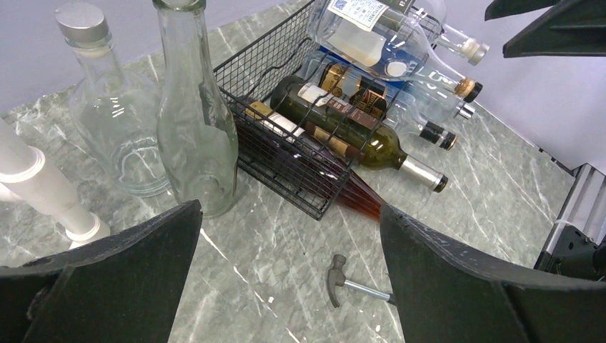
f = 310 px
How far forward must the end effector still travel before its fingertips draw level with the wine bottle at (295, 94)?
About 0.307 m, forward only.
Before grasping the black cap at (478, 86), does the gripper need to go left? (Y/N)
N
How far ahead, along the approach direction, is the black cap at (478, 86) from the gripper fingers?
0.270 m in the pointing direction.
